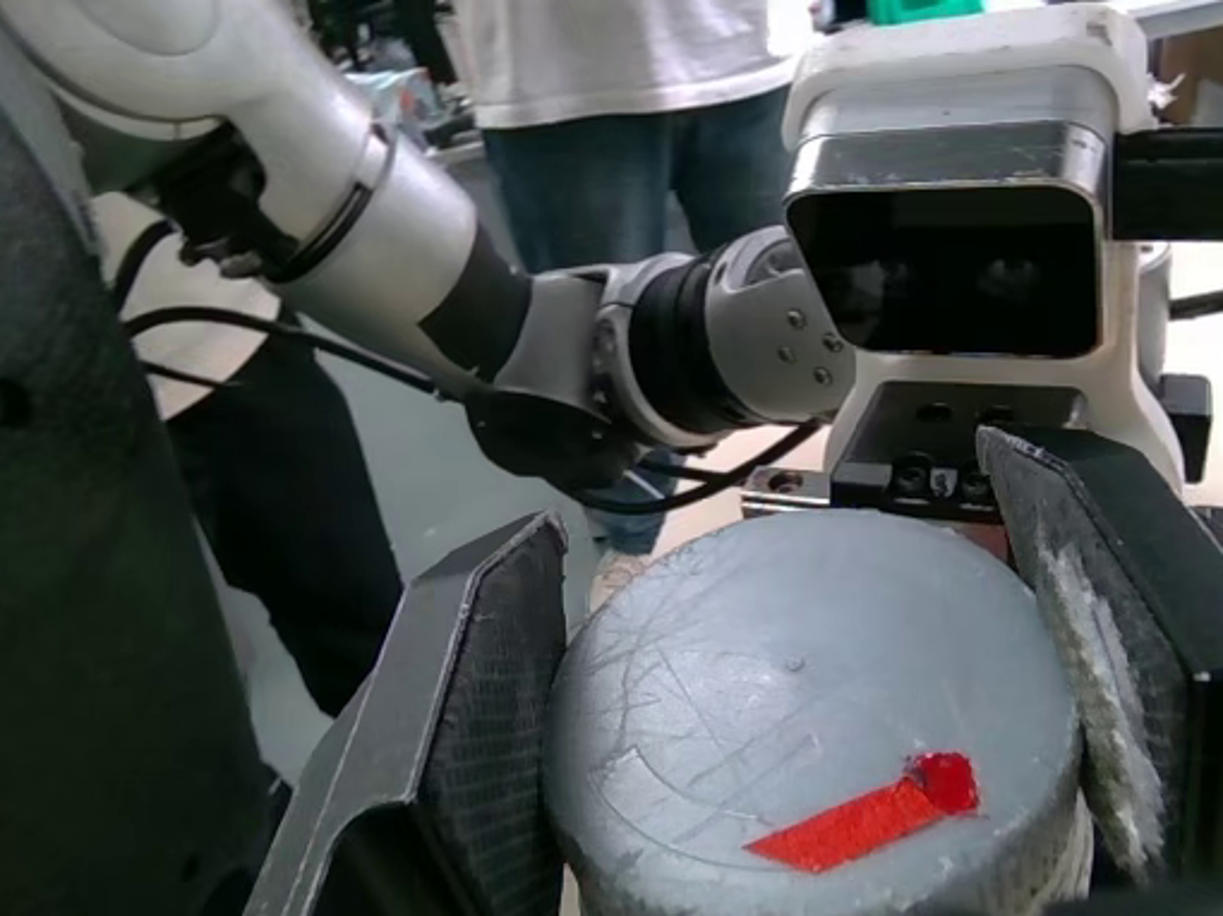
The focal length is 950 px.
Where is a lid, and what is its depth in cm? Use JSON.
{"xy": [811, 710], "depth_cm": 8.0}
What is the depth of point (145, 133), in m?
0.240
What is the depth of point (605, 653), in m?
0.090
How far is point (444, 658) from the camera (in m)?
0.073
